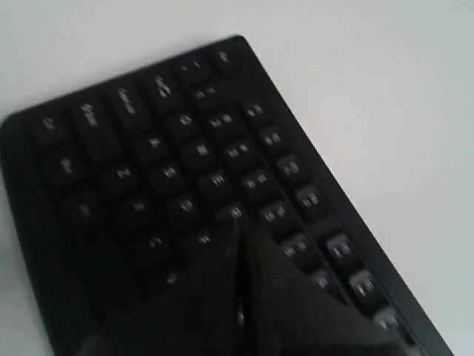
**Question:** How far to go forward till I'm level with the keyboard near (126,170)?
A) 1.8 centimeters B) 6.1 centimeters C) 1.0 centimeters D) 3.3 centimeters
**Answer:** B) 6.1 centimeters

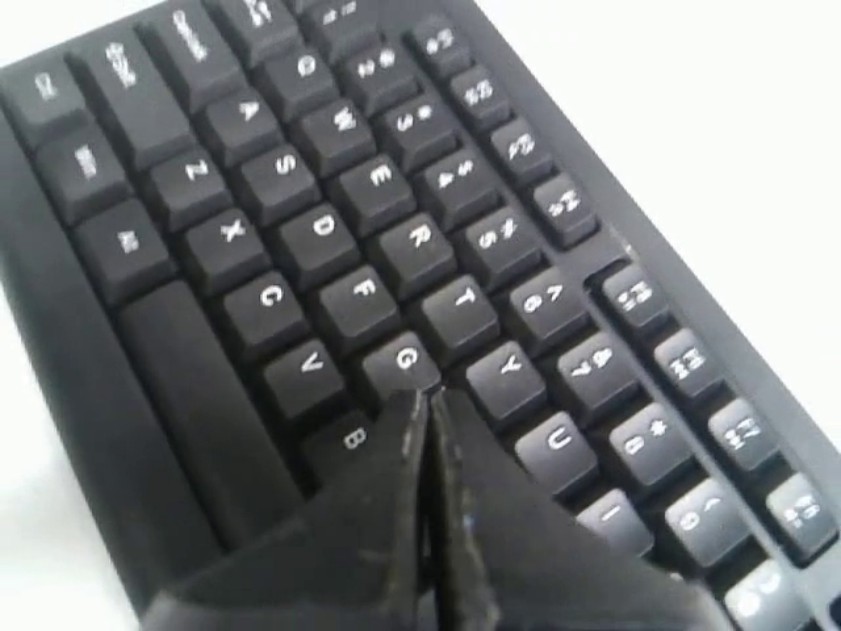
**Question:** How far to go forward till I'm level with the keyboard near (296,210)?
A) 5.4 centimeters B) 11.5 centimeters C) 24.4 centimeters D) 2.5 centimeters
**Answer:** A) 5.4 centimeters

